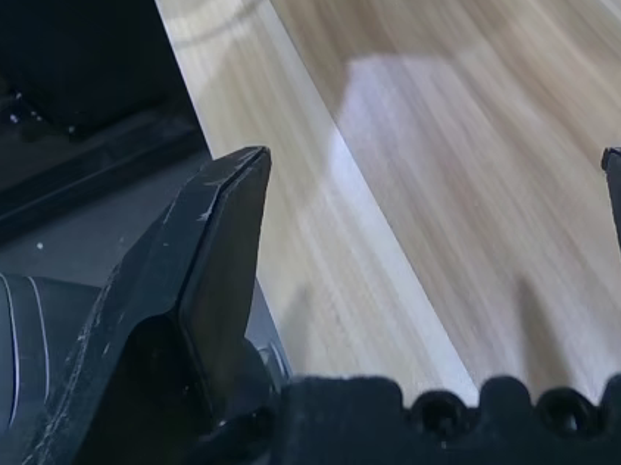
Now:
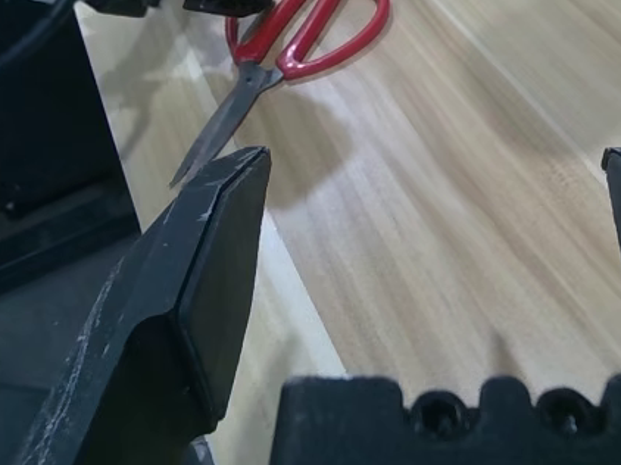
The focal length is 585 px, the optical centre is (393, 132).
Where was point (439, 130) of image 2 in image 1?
[510, 37]
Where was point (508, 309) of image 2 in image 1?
[586, 221]
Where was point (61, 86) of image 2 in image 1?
[113, 9]
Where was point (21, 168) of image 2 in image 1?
[80, 92]
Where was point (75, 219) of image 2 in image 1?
[133, 142]
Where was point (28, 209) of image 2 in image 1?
[89, 132]
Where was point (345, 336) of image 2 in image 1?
[415, 244]
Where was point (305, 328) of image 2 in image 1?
[374, 236]
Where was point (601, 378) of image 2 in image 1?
out of view
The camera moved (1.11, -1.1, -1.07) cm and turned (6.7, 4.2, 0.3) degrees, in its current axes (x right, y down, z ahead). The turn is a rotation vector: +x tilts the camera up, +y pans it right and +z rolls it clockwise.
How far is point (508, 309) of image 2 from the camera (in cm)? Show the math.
Same point in image 1: (586, 221)
Lens distortion: small
Without the rotation = (586, 221) rotated by (-6.7, -4.2, -0.3) degrees = (544, 289)
Parallax in x = 544 − 508 = 36 px
Pixels from centre = 544 − 393 = 151 px
Depth = (focal length × move right − pixels from centre × move ahead) / parallax = (585 × 1.11 − 151 × (-1.07)) / 36 = (649.35 − (-161.57)) / 36 = 810.92 / 36 = 22.5 cm
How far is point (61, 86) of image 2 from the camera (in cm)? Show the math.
Same point in image 1: (113, 9)
Lens distortion: small
Without the rotation = (113, 9) rotated by (-6.7, -4.2, -0.3) degrees = (63, 77)
Parallax in y = 77 − 86 = -9 px, too small to triangulate
Depth by eye ≈ 79.6 cm
